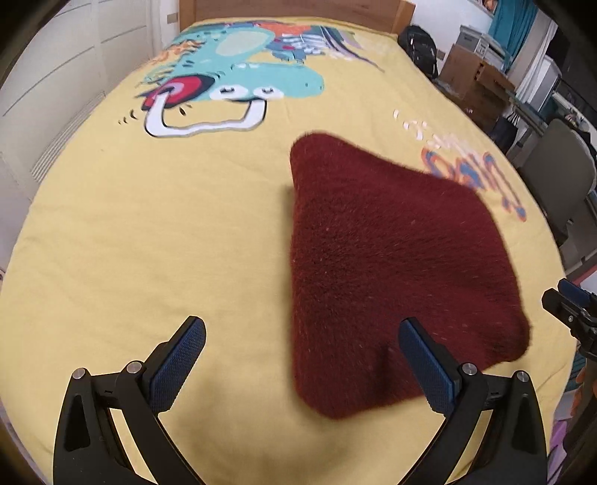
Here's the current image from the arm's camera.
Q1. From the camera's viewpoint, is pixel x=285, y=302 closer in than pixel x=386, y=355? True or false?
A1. false

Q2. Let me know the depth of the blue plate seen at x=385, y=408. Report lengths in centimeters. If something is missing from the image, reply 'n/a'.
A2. n/a

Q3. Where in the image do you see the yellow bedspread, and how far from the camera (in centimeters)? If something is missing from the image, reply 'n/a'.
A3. x=131, y=243, 20.9 cm

